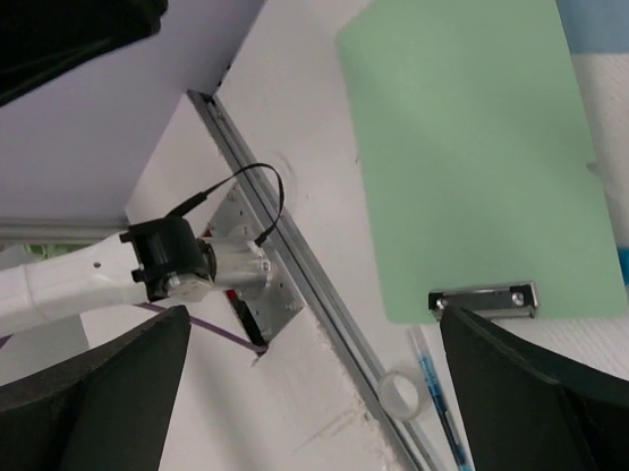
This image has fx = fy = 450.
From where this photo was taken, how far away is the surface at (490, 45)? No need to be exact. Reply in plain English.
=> About 38 centimetres from the camera.
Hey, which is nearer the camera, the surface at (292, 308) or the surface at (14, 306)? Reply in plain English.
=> It's the surface at (14, 306).
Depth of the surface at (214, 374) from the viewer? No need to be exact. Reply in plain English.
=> 65 centimetres, roughly.
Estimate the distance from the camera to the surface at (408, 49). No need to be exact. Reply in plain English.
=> Around 44 centimetres.
